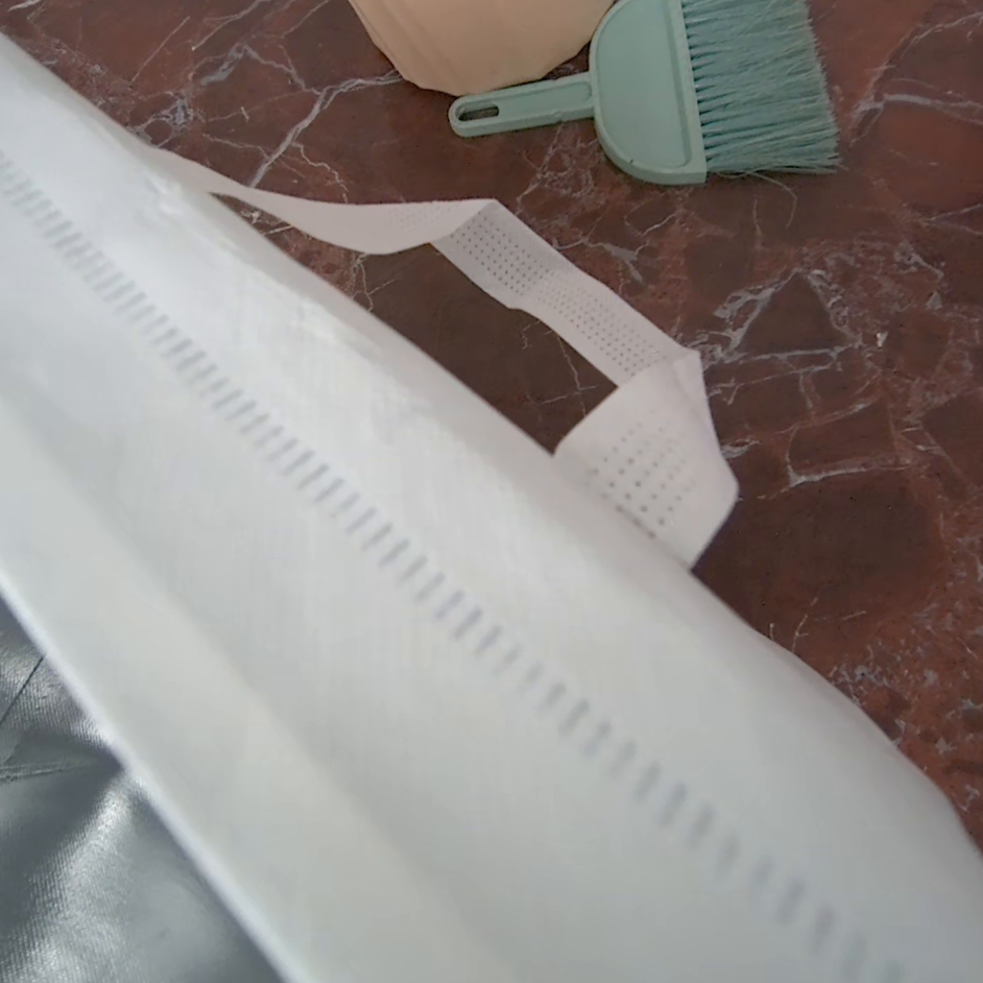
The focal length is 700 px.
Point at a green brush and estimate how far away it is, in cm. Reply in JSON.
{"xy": [703, 97], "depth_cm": 37.0}
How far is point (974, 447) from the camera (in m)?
0.303
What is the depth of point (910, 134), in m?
0.352
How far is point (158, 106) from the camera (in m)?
0.455
